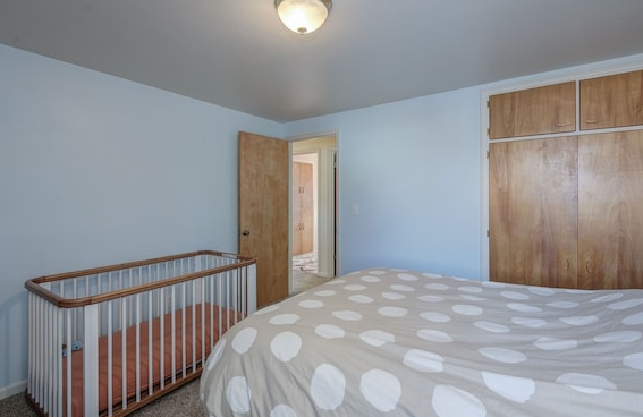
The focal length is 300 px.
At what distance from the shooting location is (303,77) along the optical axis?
8.33 ft

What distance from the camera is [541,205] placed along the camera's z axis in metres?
2.51

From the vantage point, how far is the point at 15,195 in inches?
77.9

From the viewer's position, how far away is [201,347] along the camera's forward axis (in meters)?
2.28

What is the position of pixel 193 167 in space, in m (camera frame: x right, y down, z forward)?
(-1.32, -0.42, 3.05)

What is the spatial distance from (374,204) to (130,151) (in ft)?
7.94

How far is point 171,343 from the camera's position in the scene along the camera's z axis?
209 centimetres

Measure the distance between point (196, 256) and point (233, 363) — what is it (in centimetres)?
196

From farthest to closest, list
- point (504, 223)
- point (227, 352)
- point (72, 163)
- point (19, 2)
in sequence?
point (504, 223) → point (72, 163) → point (19, 2) → point (227, 352)

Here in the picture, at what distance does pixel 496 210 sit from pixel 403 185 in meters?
0.88

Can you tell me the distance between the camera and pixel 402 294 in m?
1.79

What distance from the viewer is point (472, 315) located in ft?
4.78

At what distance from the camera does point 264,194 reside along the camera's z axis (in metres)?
3.65

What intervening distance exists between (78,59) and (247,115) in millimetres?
1704

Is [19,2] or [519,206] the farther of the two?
[519,206]

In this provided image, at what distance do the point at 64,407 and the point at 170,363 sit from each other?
57cm

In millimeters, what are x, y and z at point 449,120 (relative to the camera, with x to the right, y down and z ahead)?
(1223, -838, 2917)

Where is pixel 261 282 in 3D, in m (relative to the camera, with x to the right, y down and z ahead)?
(-0.73, 0.90, 3.58)

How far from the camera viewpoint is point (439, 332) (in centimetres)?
125

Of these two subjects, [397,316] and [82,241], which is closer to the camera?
[397,316]

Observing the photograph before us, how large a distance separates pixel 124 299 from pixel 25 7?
1684mm

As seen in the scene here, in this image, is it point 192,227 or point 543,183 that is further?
point 192,227

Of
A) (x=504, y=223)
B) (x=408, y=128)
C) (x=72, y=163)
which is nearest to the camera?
(x=72, y=163)
